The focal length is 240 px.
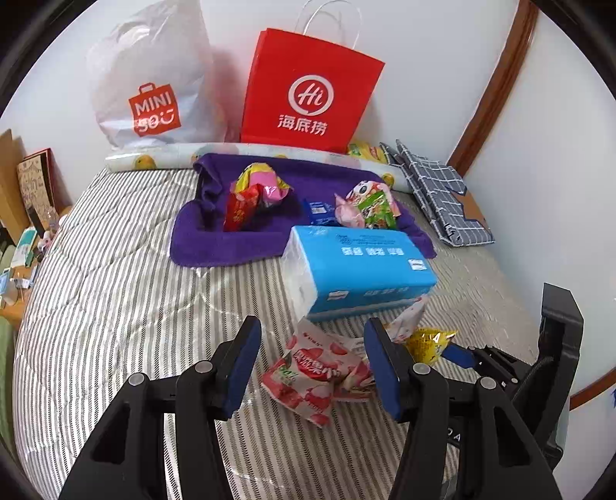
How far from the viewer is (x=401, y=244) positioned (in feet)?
0.867

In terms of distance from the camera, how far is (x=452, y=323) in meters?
0.284

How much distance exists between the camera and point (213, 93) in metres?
0.312

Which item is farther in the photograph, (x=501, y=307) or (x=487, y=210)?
(x=487, y=210)

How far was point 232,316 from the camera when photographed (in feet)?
0.694

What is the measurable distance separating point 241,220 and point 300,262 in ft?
0.274

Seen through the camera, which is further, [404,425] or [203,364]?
[404,425]

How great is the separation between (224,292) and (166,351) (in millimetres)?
85

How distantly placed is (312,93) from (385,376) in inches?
17.83

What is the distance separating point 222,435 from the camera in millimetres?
135

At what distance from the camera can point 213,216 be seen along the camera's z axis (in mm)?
282

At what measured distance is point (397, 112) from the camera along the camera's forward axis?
522 mm

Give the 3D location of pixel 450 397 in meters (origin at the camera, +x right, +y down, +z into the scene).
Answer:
(0.048, 0.047, 0.062)

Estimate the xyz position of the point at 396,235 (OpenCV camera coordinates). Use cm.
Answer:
(10.2, -3.2, 27.5)

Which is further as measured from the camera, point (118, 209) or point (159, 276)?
point (118, 209)

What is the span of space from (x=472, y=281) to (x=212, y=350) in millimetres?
438

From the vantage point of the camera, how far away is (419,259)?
0.260m

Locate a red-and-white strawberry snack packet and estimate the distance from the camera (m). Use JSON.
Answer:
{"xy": [312, 379], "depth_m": 0.163}
